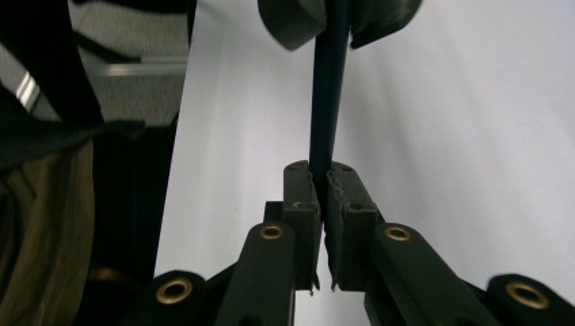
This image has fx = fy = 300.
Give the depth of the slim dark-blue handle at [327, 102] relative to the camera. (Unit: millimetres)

79 millimetres

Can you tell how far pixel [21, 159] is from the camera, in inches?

10.0 inches

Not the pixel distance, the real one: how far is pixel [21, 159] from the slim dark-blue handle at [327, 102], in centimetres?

30.0 centimetres

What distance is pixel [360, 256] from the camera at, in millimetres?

75 millimetres

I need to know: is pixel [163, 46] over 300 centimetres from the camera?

No

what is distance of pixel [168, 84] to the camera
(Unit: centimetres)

99.7 centimetres

